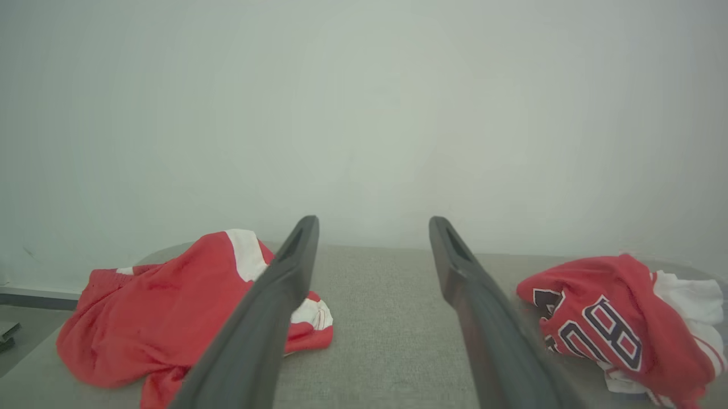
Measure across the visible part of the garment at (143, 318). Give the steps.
Physical size ~ 17.3 cm
Edges: (96, 385), (202, 237)
Apparent size = sqrt((202 - 96)**2 + (385 - 237)**2) = 182 px
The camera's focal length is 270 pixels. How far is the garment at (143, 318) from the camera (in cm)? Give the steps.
Depth = focal length * physical size / apparent size = 270 * 17.3 / 182 = 25.7 cm
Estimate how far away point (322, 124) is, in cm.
55.1
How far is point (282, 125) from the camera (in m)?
0.548
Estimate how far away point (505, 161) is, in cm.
59.9
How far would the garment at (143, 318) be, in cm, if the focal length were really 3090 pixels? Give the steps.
Depth = focal length * physical size / apparent size = 3090 * 17.3 / 182 = 293.7 cm
